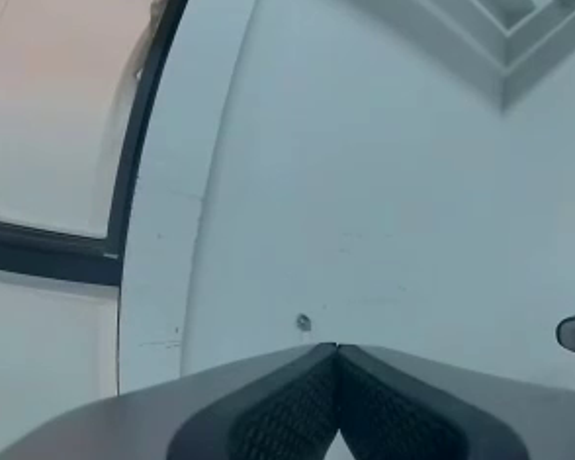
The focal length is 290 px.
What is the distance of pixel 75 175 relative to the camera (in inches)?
26.58

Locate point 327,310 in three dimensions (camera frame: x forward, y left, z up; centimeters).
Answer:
(66.6, -8.8, -18.5)

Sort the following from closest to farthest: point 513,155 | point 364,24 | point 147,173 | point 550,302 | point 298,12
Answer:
point 147,173 < point 298,12 < point 364,24 < point 550,302 < point 513,155

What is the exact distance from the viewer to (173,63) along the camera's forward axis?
1.351 feet

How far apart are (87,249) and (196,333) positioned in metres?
0.359

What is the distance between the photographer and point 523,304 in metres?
0.745

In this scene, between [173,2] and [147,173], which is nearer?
[147,173]

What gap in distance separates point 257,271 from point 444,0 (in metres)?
0.942

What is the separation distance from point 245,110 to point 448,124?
0.593 metres

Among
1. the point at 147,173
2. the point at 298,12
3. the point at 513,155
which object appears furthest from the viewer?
the point at 513,155

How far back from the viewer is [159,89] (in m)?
0.412

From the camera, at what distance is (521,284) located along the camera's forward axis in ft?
2.490

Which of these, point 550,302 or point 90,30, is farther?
point 550,302

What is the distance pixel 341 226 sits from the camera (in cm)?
64.3

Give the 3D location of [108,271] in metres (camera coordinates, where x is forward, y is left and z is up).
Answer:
(0.692, 0.439, -0.105)

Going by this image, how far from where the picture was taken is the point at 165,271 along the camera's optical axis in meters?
0.470

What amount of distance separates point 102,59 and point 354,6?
639 mm

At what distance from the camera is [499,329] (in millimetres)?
805

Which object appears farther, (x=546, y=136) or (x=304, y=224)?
(x=546, y=136)

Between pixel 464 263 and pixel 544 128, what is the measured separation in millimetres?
535

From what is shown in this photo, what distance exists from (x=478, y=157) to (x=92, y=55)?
115.7cm

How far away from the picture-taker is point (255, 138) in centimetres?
53.4

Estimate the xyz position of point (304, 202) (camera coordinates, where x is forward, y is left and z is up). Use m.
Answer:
(0.598, -0.033, 0.055)
